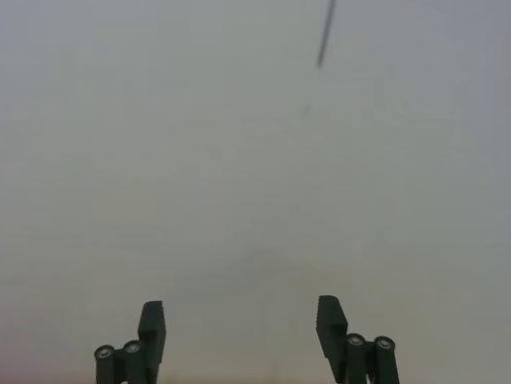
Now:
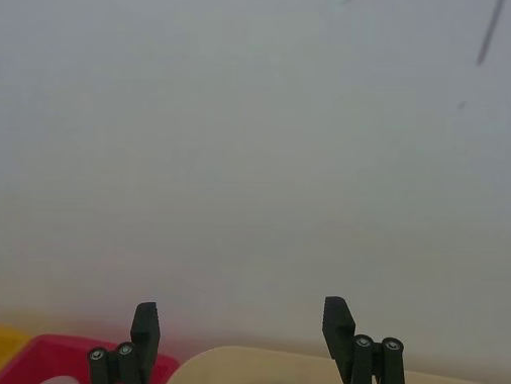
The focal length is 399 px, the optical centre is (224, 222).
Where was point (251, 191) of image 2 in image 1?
[158, 195]
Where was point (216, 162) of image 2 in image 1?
[117, 160]
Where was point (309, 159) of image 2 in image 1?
[221, 158]
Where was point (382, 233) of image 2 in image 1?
[301, 244]
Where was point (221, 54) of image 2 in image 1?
[117, 30]
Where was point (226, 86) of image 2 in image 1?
[125, 70]
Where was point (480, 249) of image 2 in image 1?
[402, 260]
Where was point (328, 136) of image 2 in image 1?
[241, 133]
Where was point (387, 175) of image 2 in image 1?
[305, 178]
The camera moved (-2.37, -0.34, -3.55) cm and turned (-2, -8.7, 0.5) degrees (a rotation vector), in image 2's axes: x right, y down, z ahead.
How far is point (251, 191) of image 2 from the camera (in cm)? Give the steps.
In image 1: (158, 195)
Lens distortion: small
Corrected for the turn = (158, 195) rotated by (2, 8.7, -0.5) degrees = (219, 182)
Disparity in x = 219 - 251 = -32 px
Pixels from centre = 219 - 224 = -5 px
Depth = (focal length * move right - pixels from centre * move ahead) / disparity = (399 * (-2.37) - (-5) * (-3.55)) / (-32) = (-945.63 - 17.75) / (-32) = -963.38 / (-32) = 30.1 cm
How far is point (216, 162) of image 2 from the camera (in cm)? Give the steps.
In image 1: (117, 160)
Lens distortion: small
Corrected for the turn = (117, 160) rotated by (2, 8.7, -0.5) degrees = (179, 148)
Disparity in x = 179 - 216 = -37 px
Pixels from centre = 179 - 224 = -45 px
Depth = (focal length * move right - pixels from centre * move ahead) / disparity = (399 * (-2.37) - (-45) * (-3.55)) / (-37) = (-945.63 - 159.75) / (-37) = -1105.38 / (-37) = 29.9 cm
